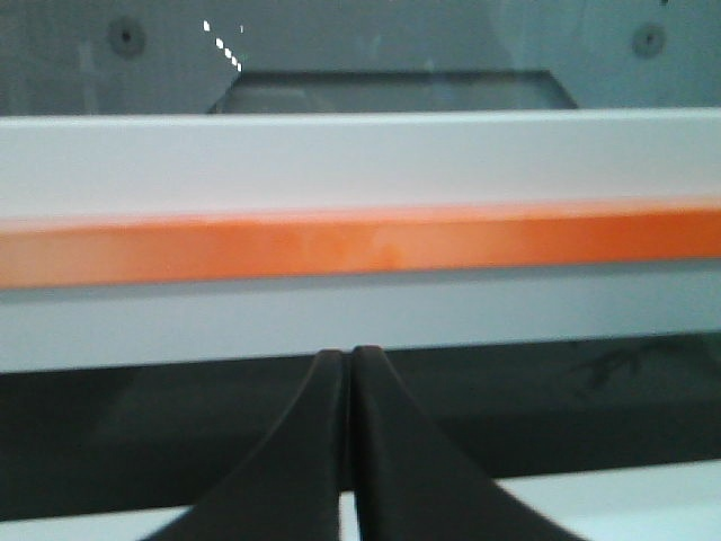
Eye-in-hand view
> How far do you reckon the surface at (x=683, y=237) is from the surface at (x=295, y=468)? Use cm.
21.4
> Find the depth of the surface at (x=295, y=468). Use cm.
7.3
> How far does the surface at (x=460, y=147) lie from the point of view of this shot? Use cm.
23.1
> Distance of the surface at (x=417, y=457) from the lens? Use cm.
7.6
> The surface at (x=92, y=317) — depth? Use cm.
22.4
